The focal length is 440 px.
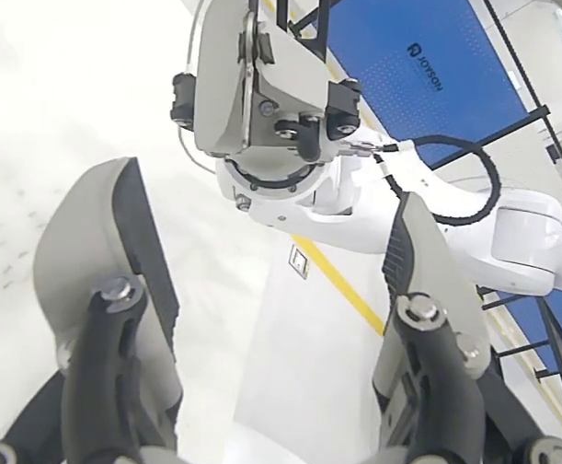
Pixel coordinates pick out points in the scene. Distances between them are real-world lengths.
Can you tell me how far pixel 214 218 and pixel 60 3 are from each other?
26.8 centimetres

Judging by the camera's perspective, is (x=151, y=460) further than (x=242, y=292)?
No

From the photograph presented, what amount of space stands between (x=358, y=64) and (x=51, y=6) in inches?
115.12

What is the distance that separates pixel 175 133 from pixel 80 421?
453 millimetres

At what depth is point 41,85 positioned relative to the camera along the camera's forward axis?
0.362m

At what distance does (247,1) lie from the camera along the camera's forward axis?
144mm

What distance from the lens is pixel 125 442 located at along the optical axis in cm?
6.9

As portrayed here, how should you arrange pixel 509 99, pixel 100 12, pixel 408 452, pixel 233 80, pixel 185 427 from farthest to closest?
pixel 509 99, pixel 100 12, pixel 185 427, pixel 233 80, pixel 408 452

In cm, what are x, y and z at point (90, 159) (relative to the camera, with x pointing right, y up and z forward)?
(-16.5, 6.3, 37.9)

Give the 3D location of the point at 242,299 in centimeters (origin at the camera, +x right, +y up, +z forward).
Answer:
(-4.3, -7.5, 49.6)

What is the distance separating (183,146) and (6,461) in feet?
1.477

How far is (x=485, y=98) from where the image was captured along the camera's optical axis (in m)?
3.017

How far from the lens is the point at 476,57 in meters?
2.858

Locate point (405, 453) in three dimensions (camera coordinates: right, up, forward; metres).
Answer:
(0.019, -0.034, 0.069)

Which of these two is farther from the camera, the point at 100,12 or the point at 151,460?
the point at 100,12

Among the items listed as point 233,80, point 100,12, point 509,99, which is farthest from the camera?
point 509,99

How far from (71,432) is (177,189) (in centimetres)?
40.7

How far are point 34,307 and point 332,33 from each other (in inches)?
120.38

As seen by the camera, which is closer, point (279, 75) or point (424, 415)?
point (424, 415)

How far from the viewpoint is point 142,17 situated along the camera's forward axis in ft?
1.702

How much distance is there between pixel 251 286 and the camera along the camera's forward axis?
1.704ft

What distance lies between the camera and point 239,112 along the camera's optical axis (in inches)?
5.86

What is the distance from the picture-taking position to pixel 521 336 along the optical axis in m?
4.476
